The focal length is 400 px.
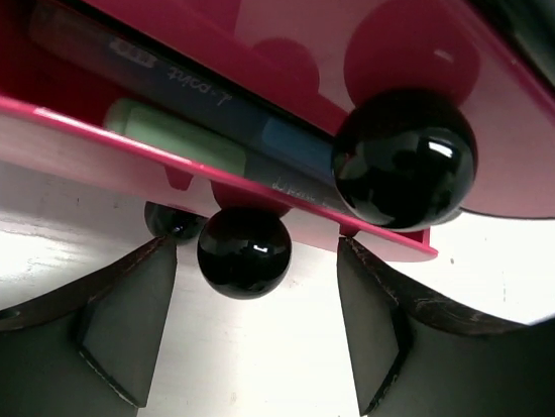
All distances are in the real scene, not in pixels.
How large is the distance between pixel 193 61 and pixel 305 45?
0.097 feet

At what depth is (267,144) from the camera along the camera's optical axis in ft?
0.384

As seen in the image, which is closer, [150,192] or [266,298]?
[150,192]

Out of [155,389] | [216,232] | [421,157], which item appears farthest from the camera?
[155,389]

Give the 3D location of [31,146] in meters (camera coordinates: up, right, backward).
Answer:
(0.015, -0.060, -0.094)

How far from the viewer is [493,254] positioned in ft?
1.437

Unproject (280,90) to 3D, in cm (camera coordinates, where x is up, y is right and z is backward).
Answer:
(2.7, 0.1, -9.0)

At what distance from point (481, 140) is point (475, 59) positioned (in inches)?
1.22

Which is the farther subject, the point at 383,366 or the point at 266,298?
the point at 266,298

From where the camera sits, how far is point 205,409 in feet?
0.710

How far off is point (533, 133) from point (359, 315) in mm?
62

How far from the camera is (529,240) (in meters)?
0.500

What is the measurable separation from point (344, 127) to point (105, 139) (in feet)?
0.169

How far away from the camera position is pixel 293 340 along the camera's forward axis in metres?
0.258

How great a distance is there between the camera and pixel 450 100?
0.273ft

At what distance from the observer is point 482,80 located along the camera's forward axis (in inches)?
3.01

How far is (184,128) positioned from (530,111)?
3.30 inches

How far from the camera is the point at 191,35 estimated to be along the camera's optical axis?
0.252 feet

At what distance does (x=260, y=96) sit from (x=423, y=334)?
61mm

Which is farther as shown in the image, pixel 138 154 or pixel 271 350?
pixel 271 350

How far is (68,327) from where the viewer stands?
7.1 centimetres

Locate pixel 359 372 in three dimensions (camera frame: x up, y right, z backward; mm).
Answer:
(-46, 23, -112)

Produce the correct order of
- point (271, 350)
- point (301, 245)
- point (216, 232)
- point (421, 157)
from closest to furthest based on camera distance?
point (421, 157) → point (216, 232) → point (271, 350) → point (301, 245)
